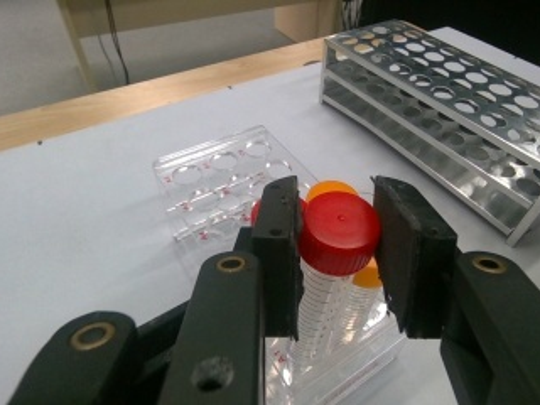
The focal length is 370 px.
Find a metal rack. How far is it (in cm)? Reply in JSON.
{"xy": [468, 120], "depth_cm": 26.8}
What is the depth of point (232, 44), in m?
2.160
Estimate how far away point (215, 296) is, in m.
0.063
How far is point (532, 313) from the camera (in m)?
0.058
